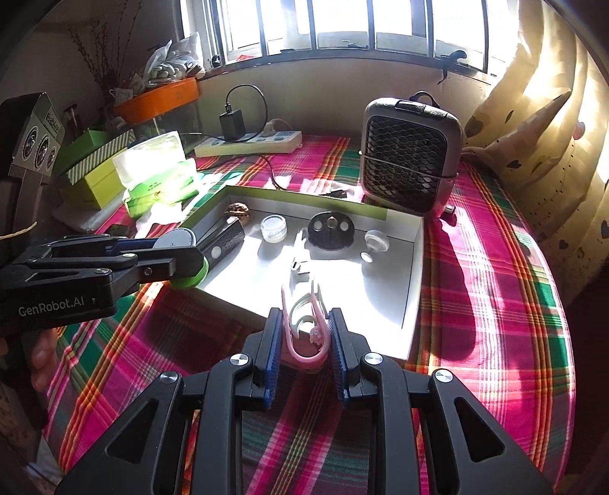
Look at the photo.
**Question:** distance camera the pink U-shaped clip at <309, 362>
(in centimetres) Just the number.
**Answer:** 9.6

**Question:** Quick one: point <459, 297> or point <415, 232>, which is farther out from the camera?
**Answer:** point <415, 232>

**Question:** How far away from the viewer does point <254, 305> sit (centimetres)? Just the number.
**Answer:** 19.6

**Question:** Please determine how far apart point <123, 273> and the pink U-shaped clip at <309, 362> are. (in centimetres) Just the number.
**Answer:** 9.3

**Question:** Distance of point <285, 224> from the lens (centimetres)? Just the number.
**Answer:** 24.6

